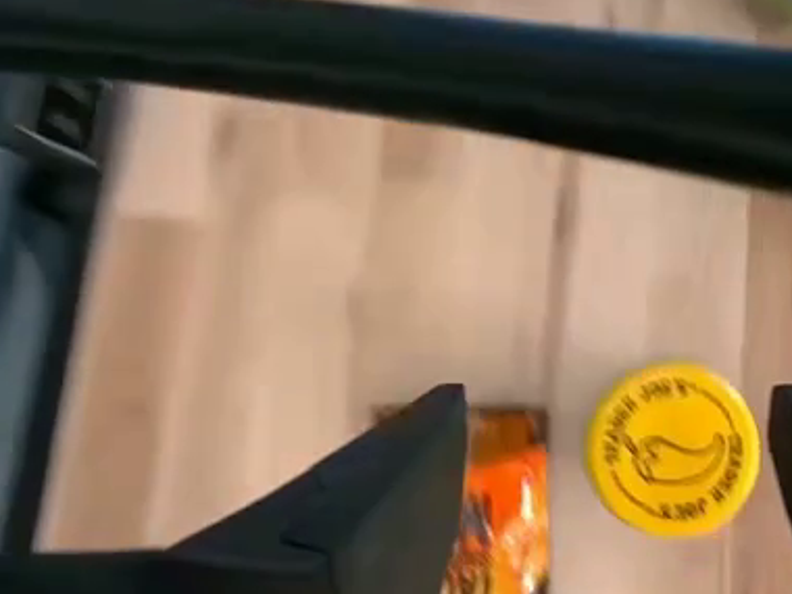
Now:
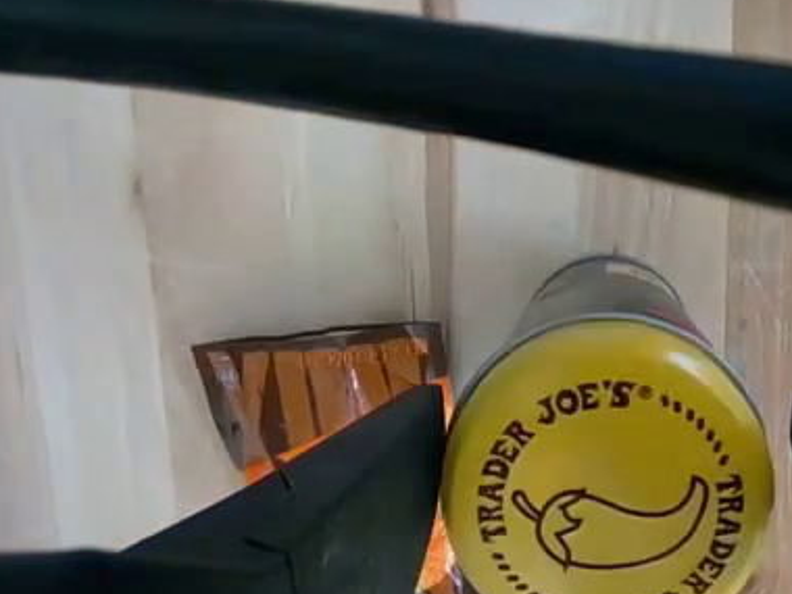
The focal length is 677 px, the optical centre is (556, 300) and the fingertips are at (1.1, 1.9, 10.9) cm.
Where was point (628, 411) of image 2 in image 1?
[689, 389]
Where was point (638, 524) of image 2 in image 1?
[687, 457]
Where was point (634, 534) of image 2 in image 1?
[684, 463]
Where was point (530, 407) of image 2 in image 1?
[636, 388]
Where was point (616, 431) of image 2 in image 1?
[679, 406]
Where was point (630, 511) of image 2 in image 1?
[683, 449]
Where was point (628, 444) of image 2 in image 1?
[688, 407]
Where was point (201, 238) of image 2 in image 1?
[390, 335]
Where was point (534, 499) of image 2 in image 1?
[634, 439]
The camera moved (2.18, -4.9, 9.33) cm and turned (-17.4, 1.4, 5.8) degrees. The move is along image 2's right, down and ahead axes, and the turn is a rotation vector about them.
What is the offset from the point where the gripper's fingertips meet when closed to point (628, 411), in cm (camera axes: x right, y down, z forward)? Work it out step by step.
Same point in image 1: (689, 389)
Lens distortion: small
With the camera's turn undone = (689, 389) rotated by (17.4, -1.4, -5.8) degrees = (671, 169)
Disparity in y = 169 - 411 = -242 px
Pixels from centre = 169 - 300 = -131 px
Depth = (focal length * move down - pixels from centre * move ahead) / disparity = (677 * (-4.9) - (-131) * 9.33) / (-242) = (-3317.3 - (-1222.23)) / (-242) = -2095.07 / (-242) = 8.7 cm
Right of the camera = (x - centre x) * depth / focal length = (628 - 556) * 8.7 / 677 = 0.9 cm
Down from the camera = (y - centre y) * depth / focal length = (411 - 300) * 8.7 / 677 = 1.4 cm
From the fingertips = (right, down, depth) - fingertips = (0.9, 1.4, 8.7) - (1.1, 1.9, 10.9) = (-0.2, -0.5, -2.2) cm
Is that point where the fingertips would close? maybe
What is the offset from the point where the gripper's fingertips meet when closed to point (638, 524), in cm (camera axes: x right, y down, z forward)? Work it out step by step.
Same point in image 1: (687, 457)
Lens distortion: small
With the camera's turn undone = (687, 457) rotated by (17.4, -1.4, -5.8) degrees = (672, 236)
Disparity in y = 236 - 524 = -288 px
Pixels from centre = 236 - 300 = -64 px
Depth = (focal length * move down - pixels from centre * move ahead) / disparity = (677 * (-4.9) - (-64) * 9.33) / (-288) = (-3317.3 - (-597.12)) / (-288) = -2720.18 / (-288) = 9.4 cm
Right of the camera = (x - centre x) * depth / focal length = (638 - 556) * 9.4 / 677 = 1.1 cm
Down from the camera = (y - centre y) * depth / focal length = (524 - 300) * 9.4 / 677 = 3.1 cm
From the fingertips = (right, down, depth) - fingertips = (1.1, 3.1, 9.4) - (1.1, 1.9, 10.9) = (0.0, 1.2, -1.5) cm
Is that point where the fingertips would close? yes
